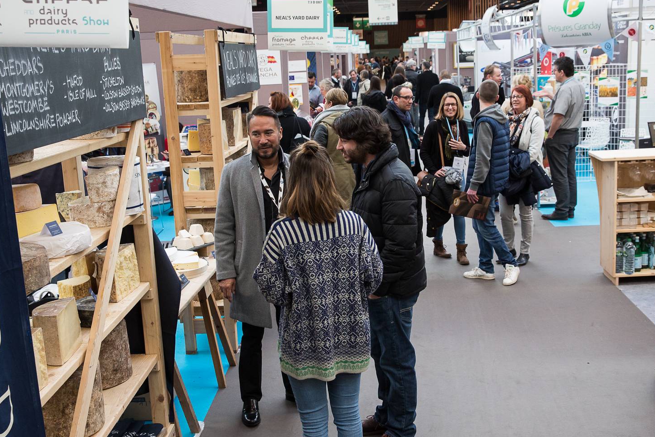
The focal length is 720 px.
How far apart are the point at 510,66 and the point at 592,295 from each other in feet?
24.4

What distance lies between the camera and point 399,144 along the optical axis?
617 cm

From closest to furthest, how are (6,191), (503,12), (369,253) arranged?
(6,191) < (369,253) < (503,12)

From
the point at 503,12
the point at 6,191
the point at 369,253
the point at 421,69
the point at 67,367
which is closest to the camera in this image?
the point at 6,191

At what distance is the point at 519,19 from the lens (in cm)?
1351

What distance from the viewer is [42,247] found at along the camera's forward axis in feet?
7.53

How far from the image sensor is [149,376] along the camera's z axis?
3.35m

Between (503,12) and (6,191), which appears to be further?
(503,12)

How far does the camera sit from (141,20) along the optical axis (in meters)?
5.34

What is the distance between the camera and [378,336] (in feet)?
11.2

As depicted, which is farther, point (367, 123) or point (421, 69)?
point (421, 69)

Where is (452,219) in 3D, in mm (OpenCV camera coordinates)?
(1639, 15, 9405)

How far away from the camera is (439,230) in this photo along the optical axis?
7217 mm

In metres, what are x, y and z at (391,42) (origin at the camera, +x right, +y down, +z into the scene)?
(4.25, -11.63, 47.66)

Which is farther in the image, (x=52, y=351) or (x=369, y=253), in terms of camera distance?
(x=369, y=253)

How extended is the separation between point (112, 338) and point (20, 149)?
1.13 m

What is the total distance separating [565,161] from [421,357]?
4328mm

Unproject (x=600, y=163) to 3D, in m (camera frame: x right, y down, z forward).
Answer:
(2.32, -0.47, 6.07)

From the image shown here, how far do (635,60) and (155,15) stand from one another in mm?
7686

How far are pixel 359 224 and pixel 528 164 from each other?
383 cm

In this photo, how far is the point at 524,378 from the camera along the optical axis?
435 centimetres

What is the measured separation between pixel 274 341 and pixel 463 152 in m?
2.33

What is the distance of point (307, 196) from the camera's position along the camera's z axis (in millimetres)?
2673
